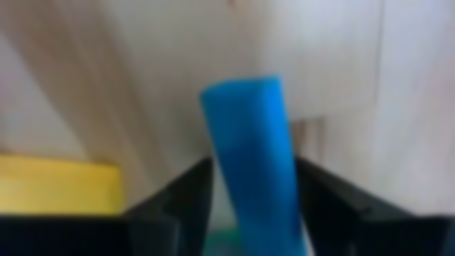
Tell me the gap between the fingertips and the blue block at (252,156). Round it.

1 inch

